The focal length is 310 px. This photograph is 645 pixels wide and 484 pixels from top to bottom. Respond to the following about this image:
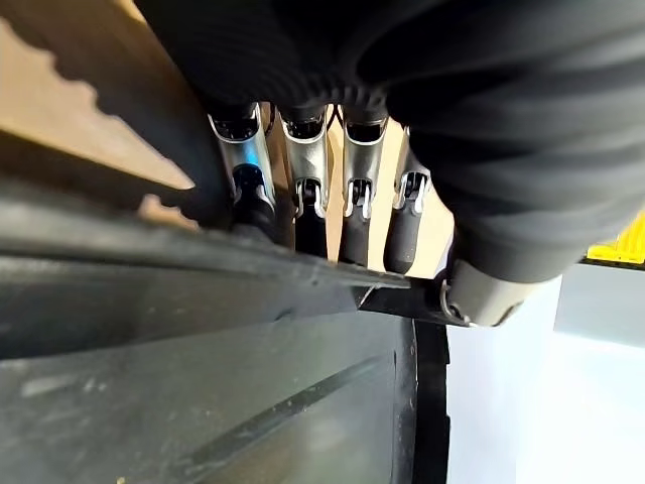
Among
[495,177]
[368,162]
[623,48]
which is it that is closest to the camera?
[623,48]

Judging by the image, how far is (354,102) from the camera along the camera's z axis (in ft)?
0.263

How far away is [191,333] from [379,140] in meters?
0.100

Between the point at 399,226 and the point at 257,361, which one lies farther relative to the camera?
the point at 399,226

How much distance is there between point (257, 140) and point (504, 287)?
0.094 m

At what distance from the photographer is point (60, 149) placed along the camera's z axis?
80 millimetres

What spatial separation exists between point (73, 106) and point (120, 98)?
12 mm

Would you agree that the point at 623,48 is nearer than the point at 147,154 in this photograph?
Yes

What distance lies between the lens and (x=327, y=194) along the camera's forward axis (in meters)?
0.145

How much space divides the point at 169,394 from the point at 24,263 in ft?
0.139

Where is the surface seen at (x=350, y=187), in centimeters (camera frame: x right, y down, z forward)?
(1.0, -3.4, 14.7)

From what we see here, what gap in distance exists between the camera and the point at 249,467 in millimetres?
107

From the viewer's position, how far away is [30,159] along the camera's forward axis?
75 millimetres

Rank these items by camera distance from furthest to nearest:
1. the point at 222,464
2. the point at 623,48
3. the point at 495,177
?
the point at 222,464 → the point at 495,177 → the point at 623,48

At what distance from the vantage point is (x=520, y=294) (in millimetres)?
95

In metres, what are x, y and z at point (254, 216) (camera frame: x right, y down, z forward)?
(-0.027, -0.016, 0.113)

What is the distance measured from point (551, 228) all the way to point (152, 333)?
0.291 feet

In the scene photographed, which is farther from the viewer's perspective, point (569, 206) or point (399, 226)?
point (399, 226)

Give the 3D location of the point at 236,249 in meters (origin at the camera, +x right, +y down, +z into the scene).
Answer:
(-0.023, -0.003, 0.076)

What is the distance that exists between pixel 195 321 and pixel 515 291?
0.290ft

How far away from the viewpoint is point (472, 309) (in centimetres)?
10.5

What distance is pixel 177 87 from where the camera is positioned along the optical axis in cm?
10.4

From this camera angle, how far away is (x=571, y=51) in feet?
0.137
